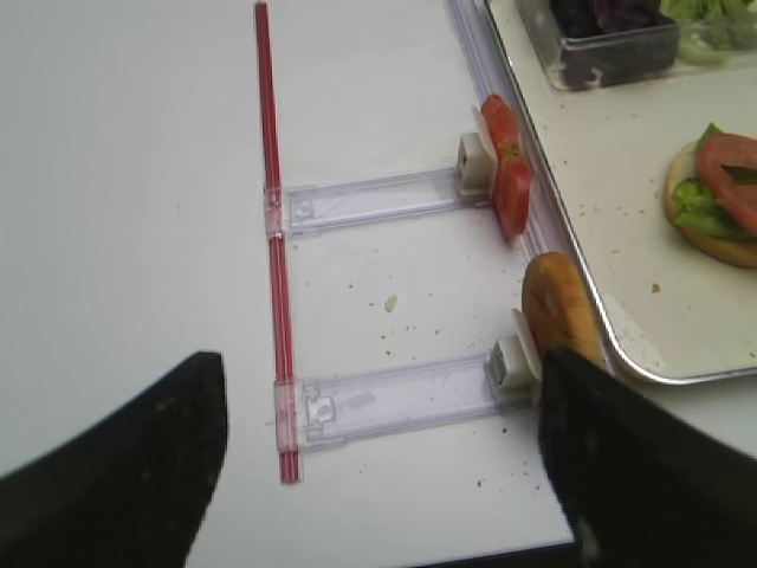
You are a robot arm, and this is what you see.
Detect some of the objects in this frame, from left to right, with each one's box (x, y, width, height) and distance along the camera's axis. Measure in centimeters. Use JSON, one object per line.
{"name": "red rod", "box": [254, 1, 45, 482], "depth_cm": 35.9}
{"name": "clear plastic strip", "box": [276, 355, 255, 96], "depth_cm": 32.9}
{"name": "clear plastic strip", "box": [286, 168, 203, 67], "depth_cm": 40.0}
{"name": "clear plastic strip", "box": [448, 0, 121, 257], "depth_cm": 47.0}
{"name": "clear plastic strip", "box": [449, 0, 170, 374], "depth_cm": 38.4}
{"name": "white plastic block", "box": [457, 133, 39, 63], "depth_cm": 37.2}
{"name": "red tomato slice", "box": [481, 95, 41, 65], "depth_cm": 35.7}
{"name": "metal tray", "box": [485, 0, 272, 385], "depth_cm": 34.7}
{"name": "red tomato slice", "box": [493, 157, 39, 83], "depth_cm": 34.2}
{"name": "clear plastic container", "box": [516, 0, 241, 91], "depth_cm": 42.6}
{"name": "green lettuce", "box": [660, 0, 97, 65], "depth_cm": 42.2}
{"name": "green lettuce", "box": [672, 123, 85, 117], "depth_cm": 35.0}
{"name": "red tomato slice", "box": [698, 134, 59, 98], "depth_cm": 36.4}

